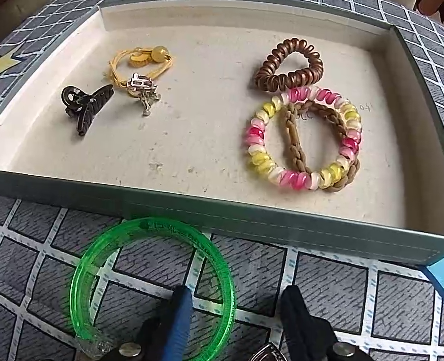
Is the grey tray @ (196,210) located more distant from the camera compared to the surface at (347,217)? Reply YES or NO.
NO
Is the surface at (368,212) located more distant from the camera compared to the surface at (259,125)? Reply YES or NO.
NO
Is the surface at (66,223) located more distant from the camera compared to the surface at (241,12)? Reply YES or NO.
NO
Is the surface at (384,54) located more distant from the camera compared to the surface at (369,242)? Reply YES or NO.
YES
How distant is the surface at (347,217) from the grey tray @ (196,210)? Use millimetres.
77
